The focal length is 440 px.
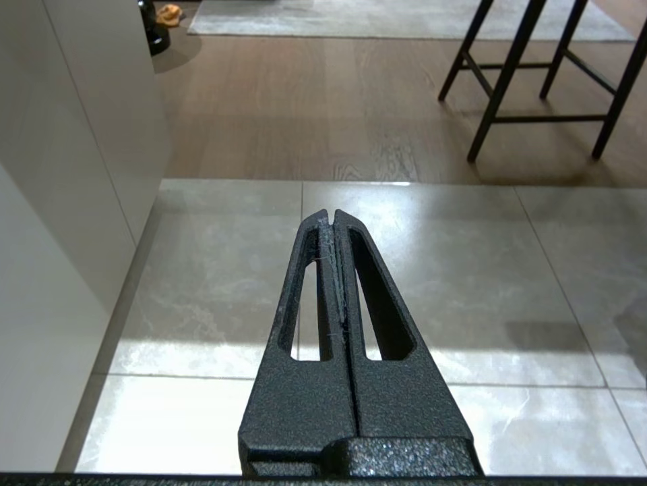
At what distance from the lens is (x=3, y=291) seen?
0.509 metres

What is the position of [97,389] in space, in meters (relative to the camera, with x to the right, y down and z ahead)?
(-0.451, 0.290, 0.839)

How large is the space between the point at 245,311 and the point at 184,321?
5.46 inches

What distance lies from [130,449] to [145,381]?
0.442 feet

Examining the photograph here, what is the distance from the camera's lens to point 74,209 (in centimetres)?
67.6

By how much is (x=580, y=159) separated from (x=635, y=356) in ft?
2.420

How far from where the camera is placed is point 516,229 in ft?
4.042

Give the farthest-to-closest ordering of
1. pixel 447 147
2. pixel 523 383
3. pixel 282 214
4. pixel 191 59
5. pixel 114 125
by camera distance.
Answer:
1. pixel 191 59
2. pixel 447 147
3. pixel 282 214
4. pixel 523 383
5. pixel 114 125

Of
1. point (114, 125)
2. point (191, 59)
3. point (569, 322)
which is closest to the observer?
point (114, 125)

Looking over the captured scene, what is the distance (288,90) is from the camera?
1777mm

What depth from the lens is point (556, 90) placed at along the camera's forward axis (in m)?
1.818

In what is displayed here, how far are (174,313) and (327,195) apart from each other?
0.569m

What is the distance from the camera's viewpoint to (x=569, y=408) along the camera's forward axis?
88.9 cm

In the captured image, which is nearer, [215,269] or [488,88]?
[215,269]

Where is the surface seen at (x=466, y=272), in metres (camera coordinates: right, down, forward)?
(0.350, 0.073, 1.118)

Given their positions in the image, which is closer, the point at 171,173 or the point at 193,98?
the point at 171,173

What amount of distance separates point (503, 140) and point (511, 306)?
2.382 feet

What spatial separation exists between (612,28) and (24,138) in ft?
8.786

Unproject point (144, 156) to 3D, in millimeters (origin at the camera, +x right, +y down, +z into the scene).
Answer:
(-415, -201, 993)

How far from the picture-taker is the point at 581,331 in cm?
100.8

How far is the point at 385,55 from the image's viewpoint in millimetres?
2024

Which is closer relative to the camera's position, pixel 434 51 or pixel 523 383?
pixel 523 383

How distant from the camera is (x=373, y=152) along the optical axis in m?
1.486
